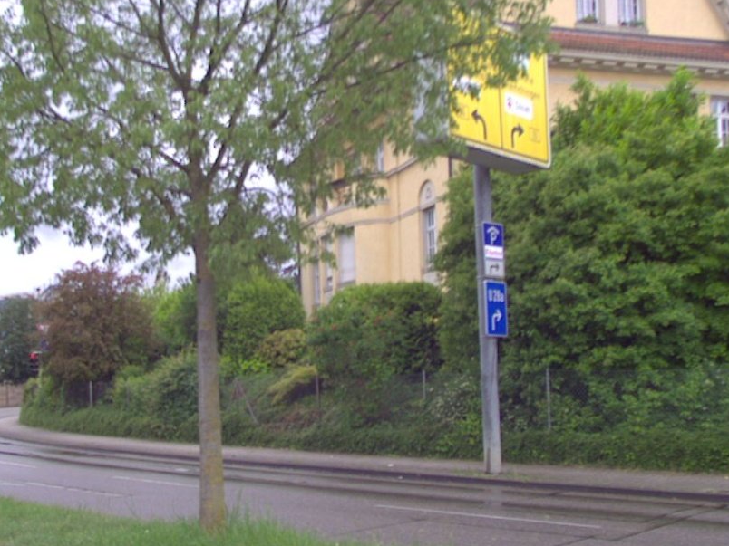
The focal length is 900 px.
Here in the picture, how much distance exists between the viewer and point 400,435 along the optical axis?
1851 cm

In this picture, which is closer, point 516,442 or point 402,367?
point 516,442

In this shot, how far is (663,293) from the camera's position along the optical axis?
15.8 m

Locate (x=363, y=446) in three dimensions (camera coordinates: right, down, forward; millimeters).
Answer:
(-53, 3591, 19081)

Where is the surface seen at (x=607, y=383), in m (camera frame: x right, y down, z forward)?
(4.18, 1.92, 16.35)

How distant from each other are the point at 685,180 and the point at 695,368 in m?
3.12

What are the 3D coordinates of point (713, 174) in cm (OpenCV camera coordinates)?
(577, -154, 1636)

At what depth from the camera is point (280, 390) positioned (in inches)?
911

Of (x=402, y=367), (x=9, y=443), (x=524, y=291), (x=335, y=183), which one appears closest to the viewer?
(x=335, y=183)

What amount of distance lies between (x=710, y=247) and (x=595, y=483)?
4.94m

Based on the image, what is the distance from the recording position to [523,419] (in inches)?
674

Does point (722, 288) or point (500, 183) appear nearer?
point (722, 288)

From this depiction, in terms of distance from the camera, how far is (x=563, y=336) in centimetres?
1665

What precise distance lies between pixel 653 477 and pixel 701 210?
4624 mm

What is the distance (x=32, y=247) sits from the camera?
24.4ft

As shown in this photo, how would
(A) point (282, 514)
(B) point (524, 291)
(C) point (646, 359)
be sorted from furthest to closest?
(B) point (524, 291)
(C) point (646, 359)
(A) point (282, 514)

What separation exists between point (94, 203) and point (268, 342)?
18.4 m

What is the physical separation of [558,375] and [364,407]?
4447mm

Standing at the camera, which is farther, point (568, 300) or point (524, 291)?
point (524, 291)

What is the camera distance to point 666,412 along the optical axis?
633 inches

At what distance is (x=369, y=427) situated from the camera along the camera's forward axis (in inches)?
764

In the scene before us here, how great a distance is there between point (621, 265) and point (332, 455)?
7055mm

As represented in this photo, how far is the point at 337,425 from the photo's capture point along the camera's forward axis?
20202 mm
